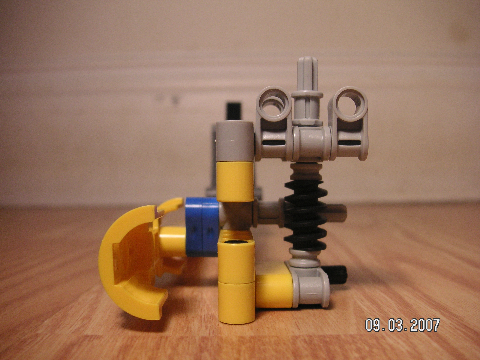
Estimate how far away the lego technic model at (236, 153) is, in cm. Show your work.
Edge pixels: (137, 317), (364, 93)
Physical span ≈ 8.1 cm
Span in the image = √((364 - 137)² + (317 - 93)²) = 319 px
Focal length ≈ 510 px
Distance from the camera = focal length · physical span / span in the image = 510 · 8.1 / 319 = 12.9 cm
